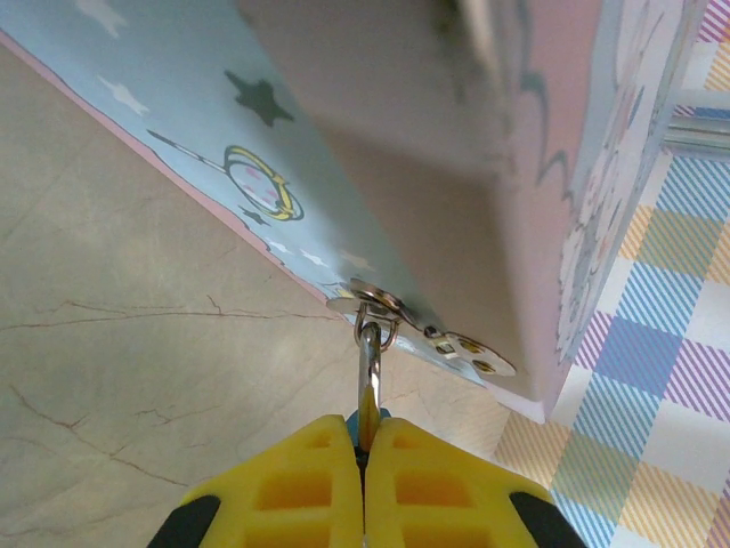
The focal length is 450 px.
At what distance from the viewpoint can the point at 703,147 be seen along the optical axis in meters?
0.647

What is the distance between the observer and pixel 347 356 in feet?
0.578

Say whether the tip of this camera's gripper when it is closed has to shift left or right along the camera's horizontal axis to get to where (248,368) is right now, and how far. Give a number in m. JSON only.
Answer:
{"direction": "left", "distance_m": 0.033}

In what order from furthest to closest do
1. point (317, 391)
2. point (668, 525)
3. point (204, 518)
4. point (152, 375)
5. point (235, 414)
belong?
point (668, 525), point (317, 391), point (235, 414), point (152, 375), point (204, 518)

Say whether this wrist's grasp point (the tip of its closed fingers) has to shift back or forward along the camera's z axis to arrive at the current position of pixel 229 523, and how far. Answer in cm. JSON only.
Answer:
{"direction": "back", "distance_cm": 3.6}

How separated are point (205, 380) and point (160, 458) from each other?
0.022 meters

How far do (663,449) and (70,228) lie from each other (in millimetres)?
717

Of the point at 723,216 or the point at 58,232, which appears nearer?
the point at 58,232

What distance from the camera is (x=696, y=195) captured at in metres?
0.648

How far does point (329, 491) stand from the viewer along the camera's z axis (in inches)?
2.74

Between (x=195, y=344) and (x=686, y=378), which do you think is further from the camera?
(x=686, y=378)

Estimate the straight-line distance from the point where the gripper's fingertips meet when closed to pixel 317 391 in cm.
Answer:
7.6

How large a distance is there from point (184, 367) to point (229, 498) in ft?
0.178

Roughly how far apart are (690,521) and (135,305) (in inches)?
28.16

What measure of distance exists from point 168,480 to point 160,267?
0.060 m

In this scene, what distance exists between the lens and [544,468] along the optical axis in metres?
0.633

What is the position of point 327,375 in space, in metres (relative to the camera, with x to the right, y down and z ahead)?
(-0.012, 0.037, 0.169)

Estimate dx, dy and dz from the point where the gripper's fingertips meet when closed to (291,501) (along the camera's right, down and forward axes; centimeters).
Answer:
(-1.2, 0.1, -2.1)

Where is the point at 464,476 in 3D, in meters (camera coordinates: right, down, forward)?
(0.016, 0.031, 0.068)

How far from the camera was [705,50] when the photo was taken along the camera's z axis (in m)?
0.534

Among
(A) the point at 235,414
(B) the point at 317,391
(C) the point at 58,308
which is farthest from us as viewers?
(B) the point at 317,391

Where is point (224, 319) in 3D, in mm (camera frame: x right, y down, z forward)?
(-35, 11, 116)

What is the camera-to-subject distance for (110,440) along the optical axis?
9.8 cm

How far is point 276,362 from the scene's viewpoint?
14.0 centimetres

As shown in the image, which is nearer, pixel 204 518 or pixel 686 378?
pixel 204 518

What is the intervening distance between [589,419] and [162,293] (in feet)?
2.215

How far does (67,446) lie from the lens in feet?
0.298
